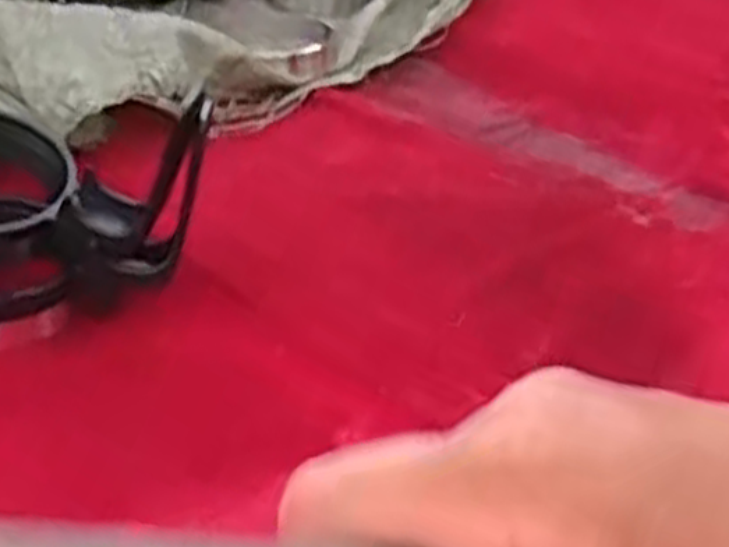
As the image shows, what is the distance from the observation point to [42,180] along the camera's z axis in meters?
0.429

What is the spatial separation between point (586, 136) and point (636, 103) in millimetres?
52

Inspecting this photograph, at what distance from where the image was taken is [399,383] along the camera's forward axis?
383 mm

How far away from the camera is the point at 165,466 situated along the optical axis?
368mm

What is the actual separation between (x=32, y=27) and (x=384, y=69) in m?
0.186

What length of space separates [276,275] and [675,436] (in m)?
0.264

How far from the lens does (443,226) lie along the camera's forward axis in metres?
0.461

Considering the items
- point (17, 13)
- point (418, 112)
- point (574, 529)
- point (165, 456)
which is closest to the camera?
point (574, 529)

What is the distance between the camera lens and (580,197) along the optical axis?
49.7cm

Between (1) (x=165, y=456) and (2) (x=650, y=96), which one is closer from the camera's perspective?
(1) (x=165, y=456)

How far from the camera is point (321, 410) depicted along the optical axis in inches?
14.95

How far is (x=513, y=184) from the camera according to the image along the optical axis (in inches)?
19.70

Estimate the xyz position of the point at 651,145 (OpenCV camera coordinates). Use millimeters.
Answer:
(138, -61, 539)

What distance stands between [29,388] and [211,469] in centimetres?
7.2

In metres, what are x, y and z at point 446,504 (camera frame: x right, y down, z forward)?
(0.013, 0.036, 0.176)

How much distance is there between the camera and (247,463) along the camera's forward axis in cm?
36.9

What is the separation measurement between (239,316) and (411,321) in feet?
0.213

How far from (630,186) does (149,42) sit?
0.224 meters

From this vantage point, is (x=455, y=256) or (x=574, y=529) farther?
(x=455, y=256)

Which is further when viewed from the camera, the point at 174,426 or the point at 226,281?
the point at 226,281

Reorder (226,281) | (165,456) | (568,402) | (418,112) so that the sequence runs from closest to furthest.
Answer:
(568,402)
(165,456)
(226,281)
(418,112)

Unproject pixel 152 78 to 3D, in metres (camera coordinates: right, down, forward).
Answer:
(-0.090, -0.082, 0.470)

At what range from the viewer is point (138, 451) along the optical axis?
0.372m
